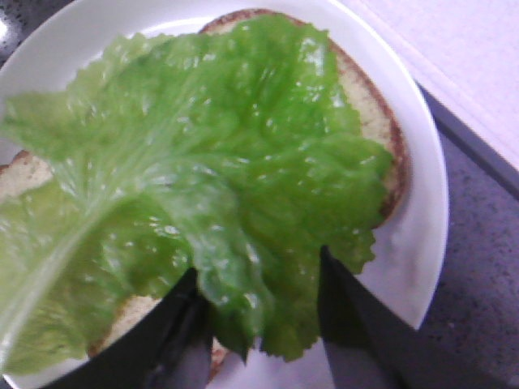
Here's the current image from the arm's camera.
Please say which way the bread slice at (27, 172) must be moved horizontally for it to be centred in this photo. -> right
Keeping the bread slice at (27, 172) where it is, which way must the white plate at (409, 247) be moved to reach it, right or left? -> left
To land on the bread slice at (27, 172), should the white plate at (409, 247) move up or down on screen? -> up
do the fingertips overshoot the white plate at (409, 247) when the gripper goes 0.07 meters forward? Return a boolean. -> true
